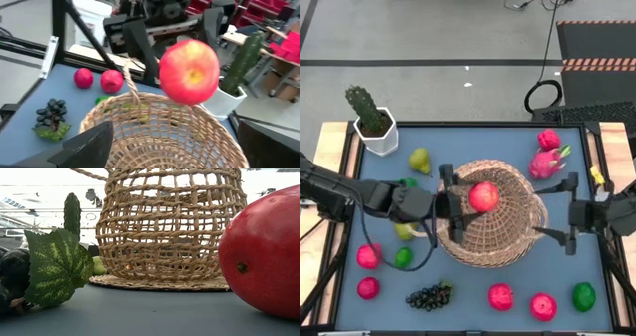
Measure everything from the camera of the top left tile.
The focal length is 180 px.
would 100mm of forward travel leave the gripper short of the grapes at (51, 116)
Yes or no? yes
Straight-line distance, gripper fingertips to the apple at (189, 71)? 3.5in
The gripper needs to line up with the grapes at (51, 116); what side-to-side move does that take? left: 11.0in
